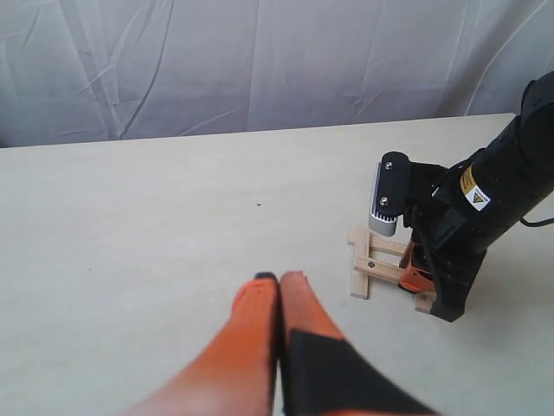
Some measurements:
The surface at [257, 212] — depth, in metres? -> 0.569m
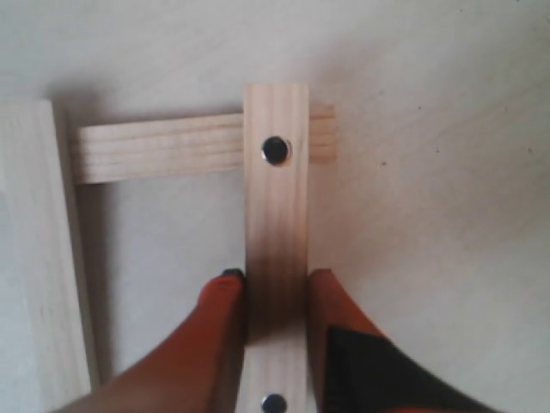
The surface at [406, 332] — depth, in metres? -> 0.146m
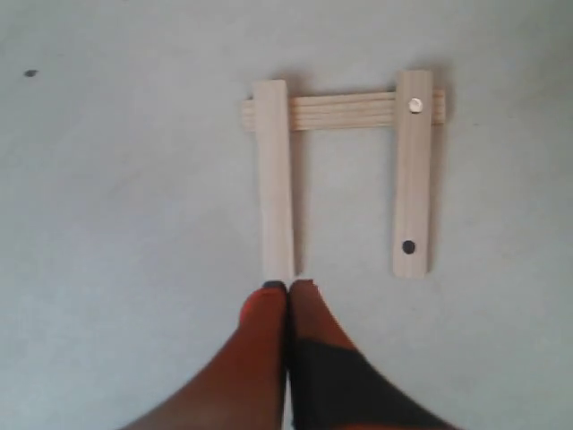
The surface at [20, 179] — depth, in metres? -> 0.256m
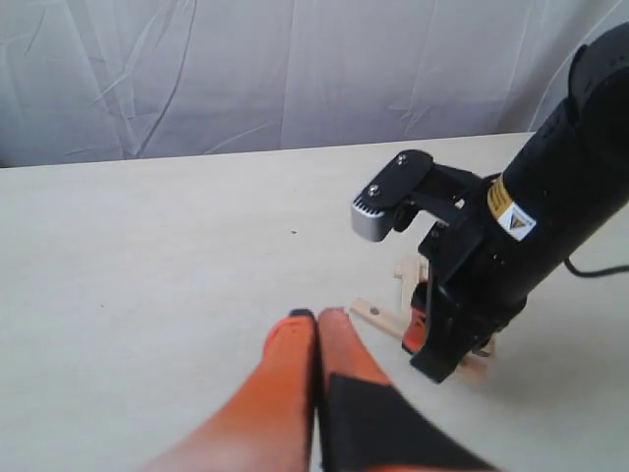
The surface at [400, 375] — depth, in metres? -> 0.438m
